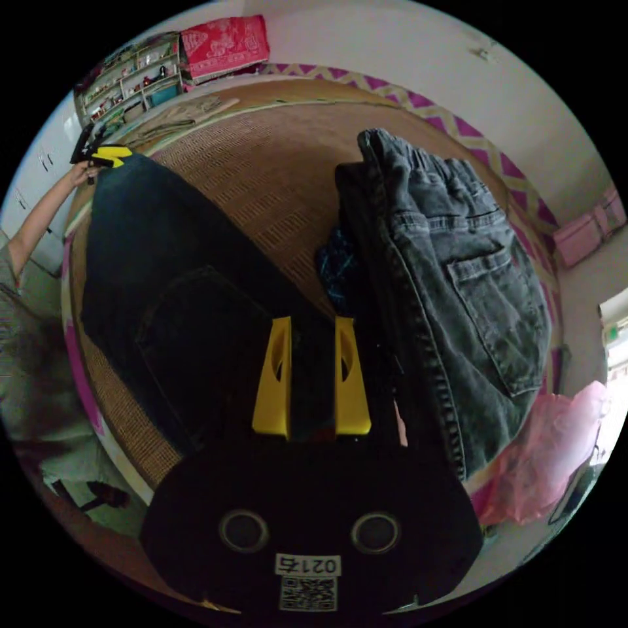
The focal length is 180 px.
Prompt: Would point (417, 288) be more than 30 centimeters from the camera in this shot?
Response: no

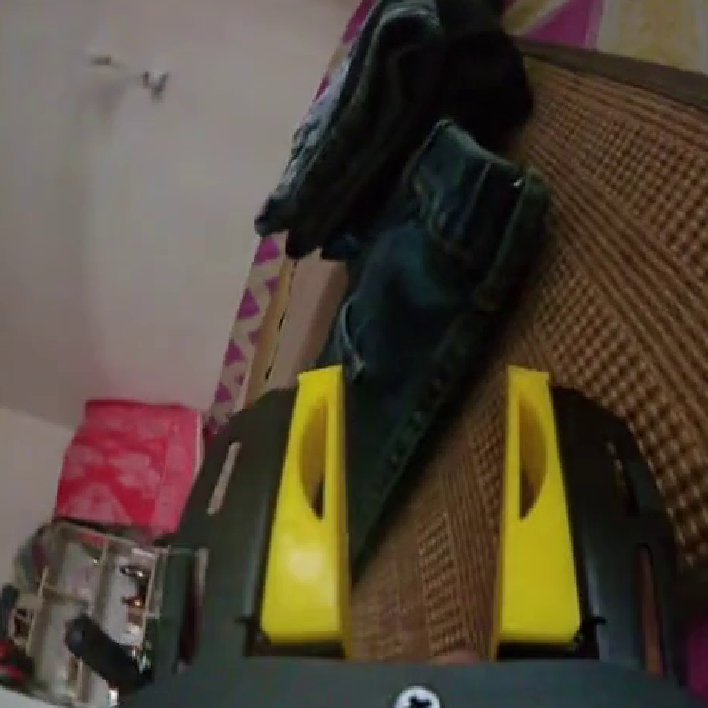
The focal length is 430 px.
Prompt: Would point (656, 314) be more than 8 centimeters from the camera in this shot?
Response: yes

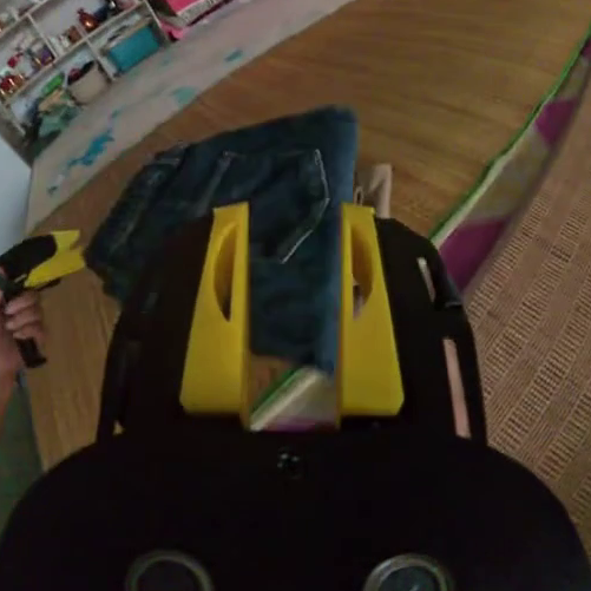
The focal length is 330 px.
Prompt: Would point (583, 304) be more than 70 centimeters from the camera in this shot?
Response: no

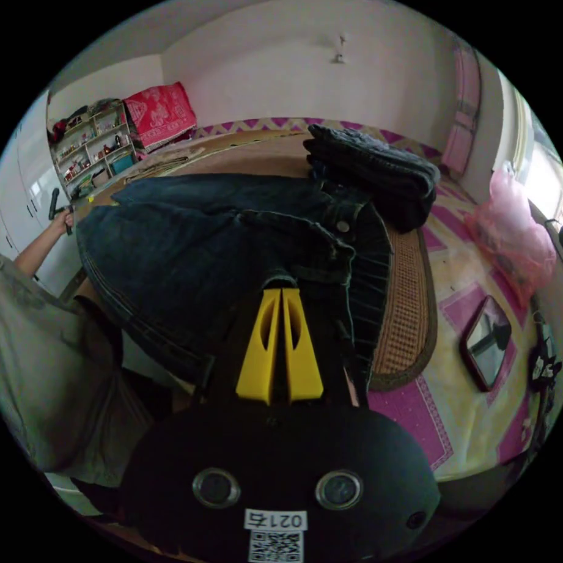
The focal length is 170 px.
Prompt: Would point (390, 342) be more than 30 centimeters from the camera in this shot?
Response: no

